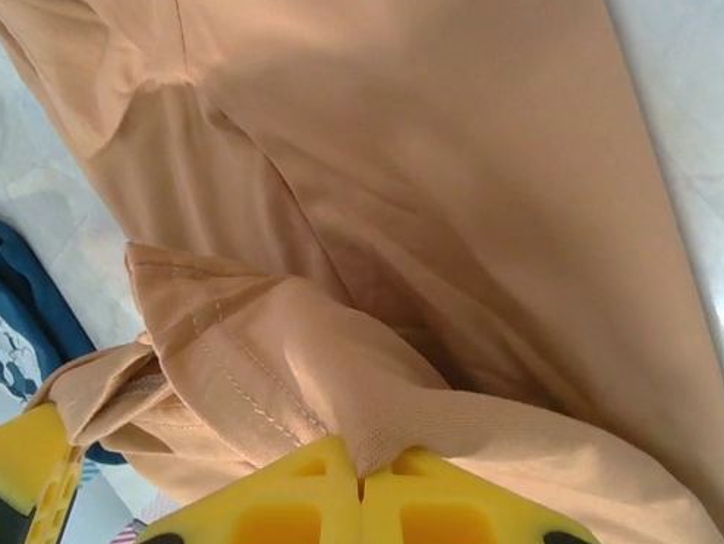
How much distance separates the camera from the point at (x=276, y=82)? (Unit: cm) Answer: The point at (x=276, y=82) sits 15.6cm from the camera.
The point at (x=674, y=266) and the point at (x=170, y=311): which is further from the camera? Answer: For the point at (x=674, y=266) versus the point at (x=170, y=311), the deeper object is the point at (x=170, y=311).
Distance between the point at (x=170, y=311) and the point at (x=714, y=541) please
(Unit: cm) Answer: Taking depth into account, the point at (x=170, y=311) and the point at (x=714, y=541) are 15.7cm apart.
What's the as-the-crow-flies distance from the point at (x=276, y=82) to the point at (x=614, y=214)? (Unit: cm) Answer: The straight-line distance between the point at (x=276, y=82) and the point at (x=614, y=214) is 9.3cm.
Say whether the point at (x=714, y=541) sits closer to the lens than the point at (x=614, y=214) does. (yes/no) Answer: no
